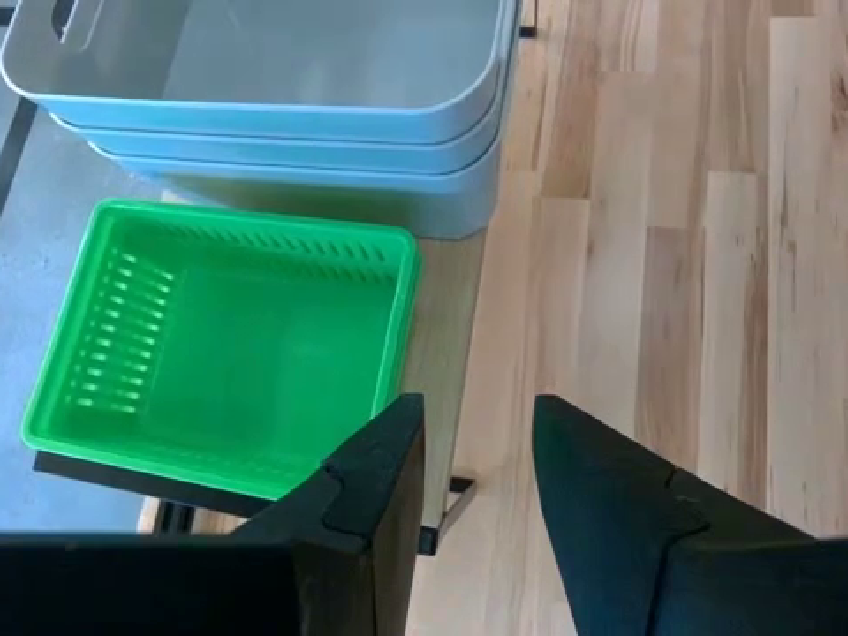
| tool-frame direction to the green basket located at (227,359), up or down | down |
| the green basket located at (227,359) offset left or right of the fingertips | left: 12.2 centimetres |
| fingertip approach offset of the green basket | 18.1 centimetres |
